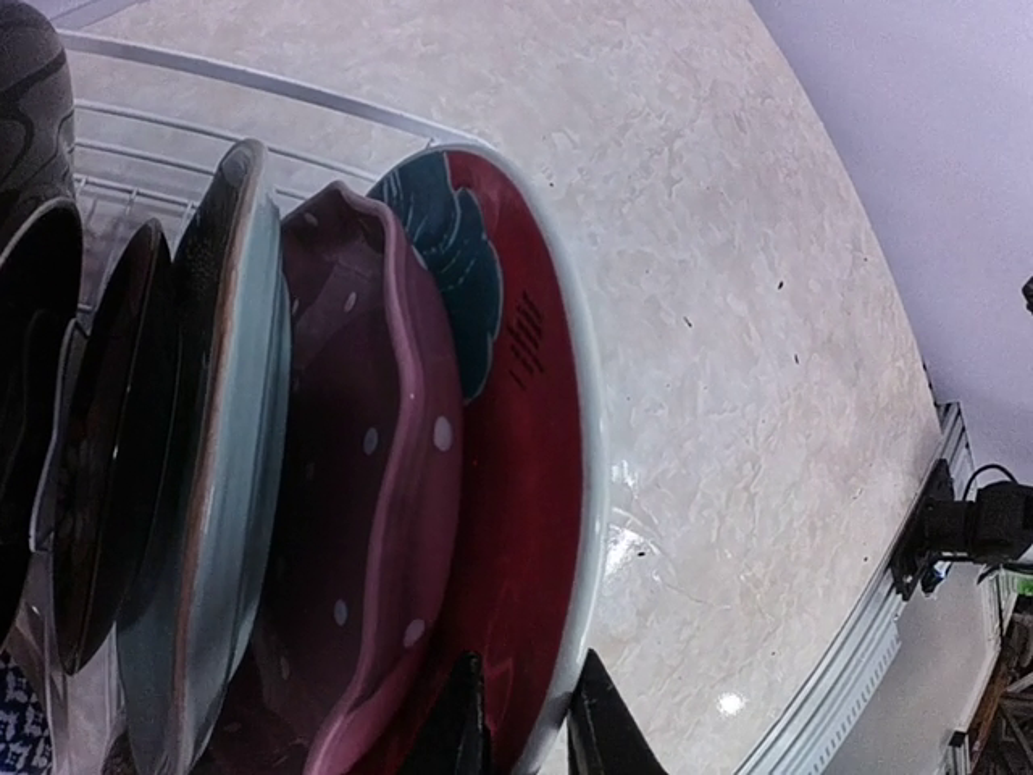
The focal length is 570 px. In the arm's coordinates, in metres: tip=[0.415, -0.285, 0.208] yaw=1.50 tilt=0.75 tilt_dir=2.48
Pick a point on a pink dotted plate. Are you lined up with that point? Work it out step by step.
Pink dotted plate: pixel (367, 515)
Going straight down, the gripper lands at: (525, 670)
Error right in the image ≈ -0.025 m
Error up in the image ≈ 0.029 m
Image right, in the arm's axes = (cos(yaw), sin(yaw)) = (cos(1.50), sin(1.50)) = (0.071, 0.997)
Image up, in the arm's axes = (-sin(yaw), cos(yaw)) = (-0.997, 0.071)
Move = error right × image right + error up × image up = -0.025 × (0.071, 0.997) + 0.029 × (-0.997, 0.071) = (-0.031, -0.023) m
Target = tip + move = (0.415, -0.285) + (-0.031, -0.023) = (0.384, -0.308) m
Distance to move = √((-0.031)² + (-0.023)²) = 0.039 m
Lined up (within 0.02 m)? 0.039 ≥ 0.02, so no
